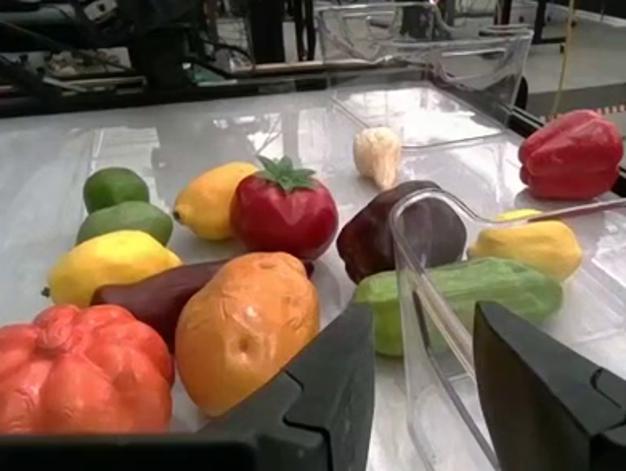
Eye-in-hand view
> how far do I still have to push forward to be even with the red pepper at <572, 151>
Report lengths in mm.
326 mm
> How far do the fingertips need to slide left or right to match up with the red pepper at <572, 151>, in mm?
Right by 152 mm
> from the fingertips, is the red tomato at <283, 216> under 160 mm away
Nope
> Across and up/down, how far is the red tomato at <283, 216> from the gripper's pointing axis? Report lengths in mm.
Left by 66 mm, then down by 44 mm
